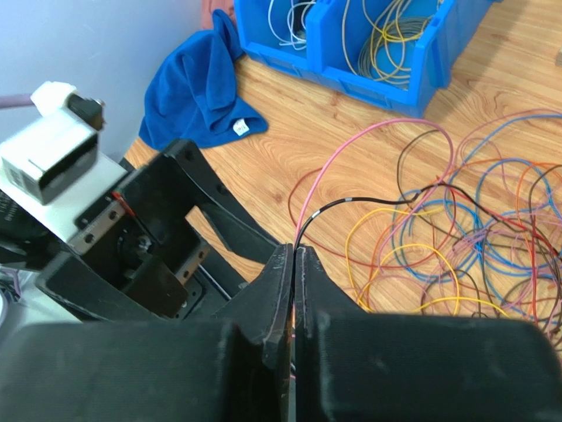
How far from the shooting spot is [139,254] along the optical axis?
0.26 metres

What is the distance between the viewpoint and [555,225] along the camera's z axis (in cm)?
37.0

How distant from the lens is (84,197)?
0.23m

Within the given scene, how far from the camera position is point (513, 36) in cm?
44.9

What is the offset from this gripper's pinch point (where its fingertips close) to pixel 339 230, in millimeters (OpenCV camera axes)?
(70, 8, 330)

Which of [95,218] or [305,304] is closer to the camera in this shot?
[305,304]

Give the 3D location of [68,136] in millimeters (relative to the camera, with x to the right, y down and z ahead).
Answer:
(-112, -39, 202)

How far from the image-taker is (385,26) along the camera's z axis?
519 millimetres

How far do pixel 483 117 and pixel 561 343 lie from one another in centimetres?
25.4

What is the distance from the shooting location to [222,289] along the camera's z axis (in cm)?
53.9

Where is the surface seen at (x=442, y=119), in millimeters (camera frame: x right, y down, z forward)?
(201, -114, 460)

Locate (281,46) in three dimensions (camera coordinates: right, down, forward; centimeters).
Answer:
(0.2, -26.4, 60.3)

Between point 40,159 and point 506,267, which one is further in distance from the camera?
point 506,267

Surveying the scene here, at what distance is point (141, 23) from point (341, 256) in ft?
1.82

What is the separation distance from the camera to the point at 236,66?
66.0 centimetres

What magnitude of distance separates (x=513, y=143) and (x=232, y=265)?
0.39m

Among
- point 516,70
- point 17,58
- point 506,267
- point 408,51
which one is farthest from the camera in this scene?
point 17,58

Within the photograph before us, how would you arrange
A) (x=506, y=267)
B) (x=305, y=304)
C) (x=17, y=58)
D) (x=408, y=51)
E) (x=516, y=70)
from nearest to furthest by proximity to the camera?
(x=305, y=304) < (x=506, y=267) < (x=516, y=70) < (x=408, y=51) < (x=17, y=58)

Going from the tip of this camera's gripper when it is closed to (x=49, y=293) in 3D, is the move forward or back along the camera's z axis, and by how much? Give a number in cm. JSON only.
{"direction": "forward", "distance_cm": 4.8}

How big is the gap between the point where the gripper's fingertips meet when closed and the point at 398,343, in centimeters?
11.7

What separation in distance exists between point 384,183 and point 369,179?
0.02 meters

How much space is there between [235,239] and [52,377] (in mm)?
255

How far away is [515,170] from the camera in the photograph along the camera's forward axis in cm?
40.3

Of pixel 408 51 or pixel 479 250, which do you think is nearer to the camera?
pixel 479 250

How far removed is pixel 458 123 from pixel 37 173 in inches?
17.06

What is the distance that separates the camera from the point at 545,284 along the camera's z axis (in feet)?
1.18

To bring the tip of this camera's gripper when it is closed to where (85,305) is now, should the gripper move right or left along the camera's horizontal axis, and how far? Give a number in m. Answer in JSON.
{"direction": "left", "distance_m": 0.110}
